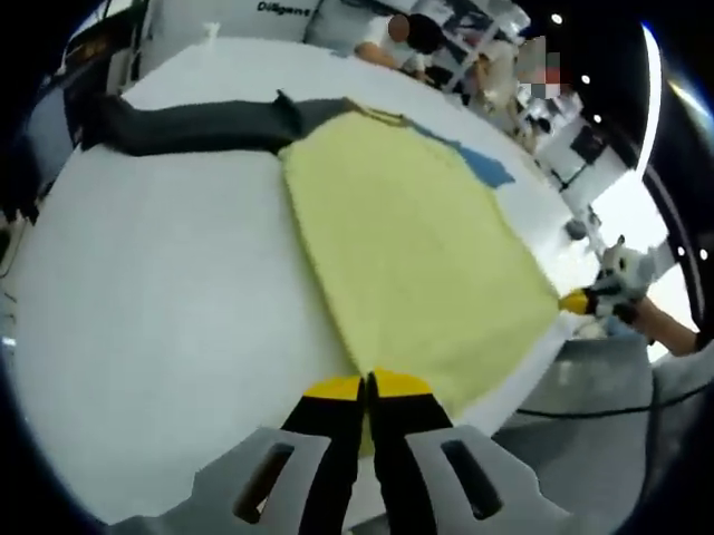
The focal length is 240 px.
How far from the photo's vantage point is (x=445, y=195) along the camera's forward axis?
0.286 meters

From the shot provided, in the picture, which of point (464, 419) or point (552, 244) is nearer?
point (464, 419)

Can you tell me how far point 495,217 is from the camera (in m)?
0.333

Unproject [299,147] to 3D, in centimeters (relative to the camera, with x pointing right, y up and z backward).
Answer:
(-6.3, 12.2, -21.4)

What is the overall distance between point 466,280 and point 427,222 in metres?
0.070

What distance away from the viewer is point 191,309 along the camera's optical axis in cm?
11.2

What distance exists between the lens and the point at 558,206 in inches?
36.22

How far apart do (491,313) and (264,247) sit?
0.211 meters

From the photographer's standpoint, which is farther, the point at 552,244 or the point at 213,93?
the point at 552,244

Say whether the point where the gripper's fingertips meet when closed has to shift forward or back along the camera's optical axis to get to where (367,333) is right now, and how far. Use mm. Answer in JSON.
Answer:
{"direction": "forward", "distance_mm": 21}

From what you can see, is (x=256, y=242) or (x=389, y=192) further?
(x=389, y=192)

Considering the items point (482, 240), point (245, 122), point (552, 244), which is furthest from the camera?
point (552, 244)

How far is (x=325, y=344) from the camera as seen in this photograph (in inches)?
5.46

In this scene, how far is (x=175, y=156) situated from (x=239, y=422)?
22.5 cm

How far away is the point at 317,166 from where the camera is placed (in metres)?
0.209

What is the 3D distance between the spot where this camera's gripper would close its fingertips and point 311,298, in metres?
0.050

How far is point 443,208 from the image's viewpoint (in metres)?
0.265

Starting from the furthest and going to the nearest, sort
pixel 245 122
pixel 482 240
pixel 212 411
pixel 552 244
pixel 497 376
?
pixel 552 244
pixel 482 240
pixel 245 122
pixel 497 376
pixel 212 411

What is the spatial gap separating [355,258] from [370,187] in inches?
3.60

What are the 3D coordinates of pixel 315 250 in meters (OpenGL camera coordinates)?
(-0.032, 0.012, -0.162)

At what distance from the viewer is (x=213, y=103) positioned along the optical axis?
20.6 centimetres

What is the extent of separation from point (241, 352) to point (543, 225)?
2.321 ft

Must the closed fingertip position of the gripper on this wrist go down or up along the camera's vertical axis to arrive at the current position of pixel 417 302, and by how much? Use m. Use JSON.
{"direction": "up", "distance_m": 0.024}

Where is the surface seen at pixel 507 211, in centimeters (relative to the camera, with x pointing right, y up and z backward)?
(28.2, 11.0, -39.1)

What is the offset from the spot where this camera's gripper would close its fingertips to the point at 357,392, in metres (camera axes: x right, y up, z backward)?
(0.001, -0.001, 0.035)

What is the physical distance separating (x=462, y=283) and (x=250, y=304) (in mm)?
179

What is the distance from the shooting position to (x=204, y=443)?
79 millimetres
